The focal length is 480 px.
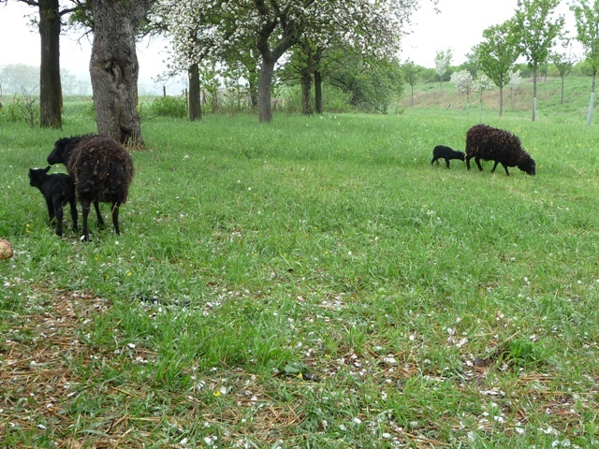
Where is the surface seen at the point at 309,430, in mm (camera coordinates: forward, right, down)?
(2939, 61, 1271)

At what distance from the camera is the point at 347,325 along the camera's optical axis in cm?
428

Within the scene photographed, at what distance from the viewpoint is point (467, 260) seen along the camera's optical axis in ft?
18.6

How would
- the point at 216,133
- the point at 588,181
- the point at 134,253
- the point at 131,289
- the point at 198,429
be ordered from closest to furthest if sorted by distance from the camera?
1. the point at 198,429
2. the point at 131,289
3. the point at 134,253
4. the point at 588,181
5. the point at 216,133

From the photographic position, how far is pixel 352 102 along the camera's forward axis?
45125 mm

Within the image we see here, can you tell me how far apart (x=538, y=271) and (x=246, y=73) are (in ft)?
78.8

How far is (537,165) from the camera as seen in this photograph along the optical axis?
12.1 metres

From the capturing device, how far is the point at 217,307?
14.4 ft

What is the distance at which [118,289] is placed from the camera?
4.58m

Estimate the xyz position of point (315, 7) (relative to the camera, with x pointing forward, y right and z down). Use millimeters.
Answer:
(16938, 581, -7723)

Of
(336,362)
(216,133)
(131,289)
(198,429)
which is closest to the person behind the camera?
(198,429)

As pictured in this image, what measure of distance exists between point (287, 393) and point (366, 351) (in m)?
0.88

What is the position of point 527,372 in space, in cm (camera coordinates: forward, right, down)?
(364, 174, 113)

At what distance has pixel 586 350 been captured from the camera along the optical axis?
12.9 feet

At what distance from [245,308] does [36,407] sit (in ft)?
6.02

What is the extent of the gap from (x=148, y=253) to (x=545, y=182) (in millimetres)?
8643

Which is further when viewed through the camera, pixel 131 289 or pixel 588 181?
pixel 588 181

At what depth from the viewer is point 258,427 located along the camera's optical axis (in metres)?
2.94

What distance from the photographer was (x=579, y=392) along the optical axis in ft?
11.1

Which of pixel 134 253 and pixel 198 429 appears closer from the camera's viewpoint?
pixel 198 429

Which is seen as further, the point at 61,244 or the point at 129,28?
the point at 129,28

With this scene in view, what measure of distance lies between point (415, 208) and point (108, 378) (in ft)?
18.6

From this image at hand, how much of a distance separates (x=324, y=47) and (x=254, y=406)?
2069cm
